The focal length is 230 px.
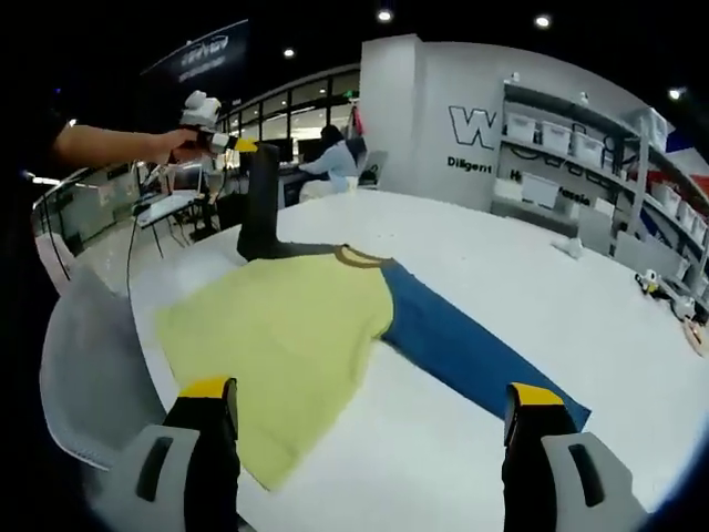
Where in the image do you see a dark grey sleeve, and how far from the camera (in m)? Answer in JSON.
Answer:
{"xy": [263, 205], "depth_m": 0.435}

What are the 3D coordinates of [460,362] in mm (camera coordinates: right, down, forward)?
(118, 109, 270)

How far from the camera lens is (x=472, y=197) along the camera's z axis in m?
2.380

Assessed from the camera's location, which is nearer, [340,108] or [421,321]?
[421,321]

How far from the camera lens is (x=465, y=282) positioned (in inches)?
17.30

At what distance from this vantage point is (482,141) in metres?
2.039

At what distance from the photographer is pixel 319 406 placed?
0.714 feet

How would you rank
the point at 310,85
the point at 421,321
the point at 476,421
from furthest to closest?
the point at 310,85 → the point at 421,321 → the point at 476,421

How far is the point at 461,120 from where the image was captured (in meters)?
2.041

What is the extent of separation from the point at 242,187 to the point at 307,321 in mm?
2700

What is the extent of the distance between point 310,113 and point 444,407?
4.561 m

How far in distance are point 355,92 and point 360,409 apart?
4.054m

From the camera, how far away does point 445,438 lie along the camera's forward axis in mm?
185

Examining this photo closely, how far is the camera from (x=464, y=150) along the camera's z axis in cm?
219.1

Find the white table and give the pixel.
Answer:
(620,321)

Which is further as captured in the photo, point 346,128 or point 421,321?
point 346,128

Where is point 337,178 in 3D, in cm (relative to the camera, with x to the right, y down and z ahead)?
(-28.3, -92.5, 205.4)

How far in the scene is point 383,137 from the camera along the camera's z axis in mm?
2371

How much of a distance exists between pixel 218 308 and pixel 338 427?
0.285 meters

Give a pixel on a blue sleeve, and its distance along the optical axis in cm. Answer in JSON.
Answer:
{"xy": [476, 360], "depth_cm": 27.1}
